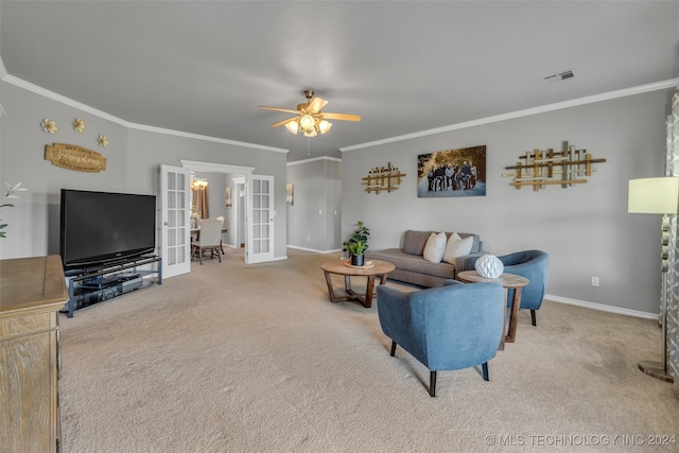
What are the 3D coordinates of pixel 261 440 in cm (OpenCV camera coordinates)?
(-41, 113, 162)

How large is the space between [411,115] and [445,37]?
6.57ft

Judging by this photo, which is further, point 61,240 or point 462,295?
point 61,240

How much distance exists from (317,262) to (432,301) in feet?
16.2

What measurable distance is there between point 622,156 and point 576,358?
257 cm

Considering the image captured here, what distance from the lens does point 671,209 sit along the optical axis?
7.04 feet

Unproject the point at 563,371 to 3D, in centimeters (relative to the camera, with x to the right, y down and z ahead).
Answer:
(167, 108, 227)

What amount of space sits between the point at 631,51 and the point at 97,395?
494 cm

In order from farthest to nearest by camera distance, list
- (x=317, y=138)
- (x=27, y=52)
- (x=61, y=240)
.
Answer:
(x=317, y=138)
(x=61, y=240)
(x=27, y=52)

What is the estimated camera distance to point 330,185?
26.8 ft

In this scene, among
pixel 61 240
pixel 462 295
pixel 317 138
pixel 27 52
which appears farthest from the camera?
pixel 317 138

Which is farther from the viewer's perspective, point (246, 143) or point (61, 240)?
point (246, 143)

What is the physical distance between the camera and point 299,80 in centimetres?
321

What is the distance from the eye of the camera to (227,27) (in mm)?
2318

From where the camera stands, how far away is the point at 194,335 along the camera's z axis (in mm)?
2895

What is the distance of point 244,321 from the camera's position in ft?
10.6

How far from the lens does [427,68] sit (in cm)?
298

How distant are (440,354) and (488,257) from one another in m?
1.17

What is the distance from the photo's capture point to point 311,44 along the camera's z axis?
2.53m

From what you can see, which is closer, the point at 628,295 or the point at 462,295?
the point at 462,295

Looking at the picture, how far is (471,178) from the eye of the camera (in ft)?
15.8

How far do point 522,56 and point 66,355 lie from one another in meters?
4.65

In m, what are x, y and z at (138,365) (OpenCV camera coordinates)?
(-1.54, 1.07, 2.35)
